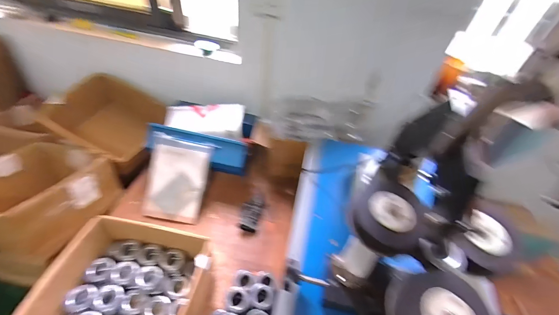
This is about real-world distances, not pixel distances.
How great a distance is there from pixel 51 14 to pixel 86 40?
13.6 cm

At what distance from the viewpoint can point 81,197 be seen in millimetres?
775

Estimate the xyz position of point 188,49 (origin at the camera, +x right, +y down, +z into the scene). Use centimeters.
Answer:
(-33.9, -40.4, 96.0)

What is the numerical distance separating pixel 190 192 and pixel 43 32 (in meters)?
0.965

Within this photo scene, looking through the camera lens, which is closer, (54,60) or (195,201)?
(195,201)

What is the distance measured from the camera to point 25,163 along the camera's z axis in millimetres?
907

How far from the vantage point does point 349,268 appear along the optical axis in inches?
20.32

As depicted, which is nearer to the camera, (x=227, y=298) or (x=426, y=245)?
(x=426, y=245)

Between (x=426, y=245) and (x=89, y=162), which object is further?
(x=89, y=162)

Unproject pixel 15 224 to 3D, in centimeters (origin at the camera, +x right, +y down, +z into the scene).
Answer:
(-67.3, 17.0, 65.5)

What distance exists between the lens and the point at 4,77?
3.593 ft

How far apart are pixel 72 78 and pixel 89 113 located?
33.3 cm

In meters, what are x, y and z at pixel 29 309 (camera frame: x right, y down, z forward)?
(-0.524, 0.318, 0.539)

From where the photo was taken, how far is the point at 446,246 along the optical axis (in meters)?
0.428

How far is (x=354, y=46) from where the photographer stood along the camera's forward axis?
31.61 inches

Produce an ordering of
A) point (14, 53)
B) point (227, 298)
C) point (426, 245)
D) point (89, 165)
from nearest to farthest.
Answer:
point (426, 245) < point (227, 298) < point (89, 165) < point (14, 53)

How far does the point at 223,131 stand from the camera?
92.9 centimetres

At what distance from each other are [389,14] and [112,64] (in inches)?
48.39

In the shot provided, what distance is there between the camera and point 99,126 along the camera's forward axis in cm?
107.6

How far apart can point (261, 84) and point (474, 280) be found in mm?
838

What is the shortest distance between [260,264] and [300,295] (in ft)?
1.020

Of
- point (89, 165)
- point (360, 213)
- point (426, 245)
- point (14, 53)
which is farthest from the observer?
point (14, 53)

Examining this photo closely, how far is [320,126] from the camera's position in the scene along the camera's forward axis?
938mm
